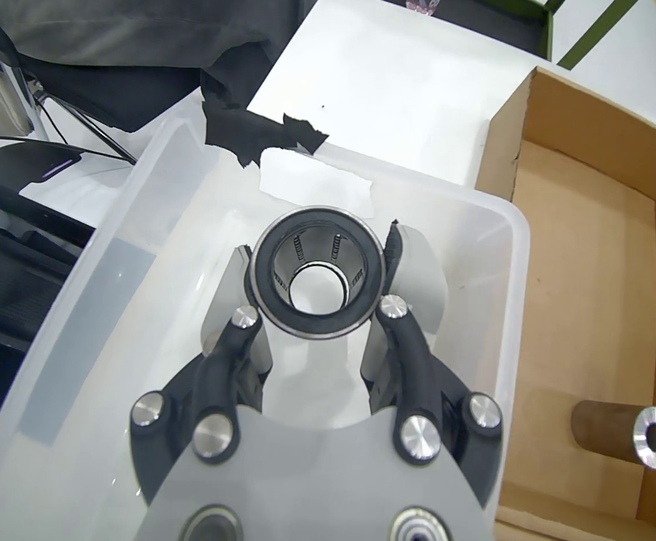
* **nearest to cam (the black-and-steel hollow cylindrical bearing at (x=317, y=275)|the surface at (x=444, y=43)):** the black-and-steel hollow cylindrical bearing at (x=317, y=275)
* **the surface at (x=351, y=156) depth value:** 140 millimeters
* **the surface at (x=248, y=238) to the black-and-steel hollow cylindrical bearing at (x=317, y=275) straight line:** 64 millimeters
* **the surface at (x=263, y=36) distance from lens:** 338 millimeters
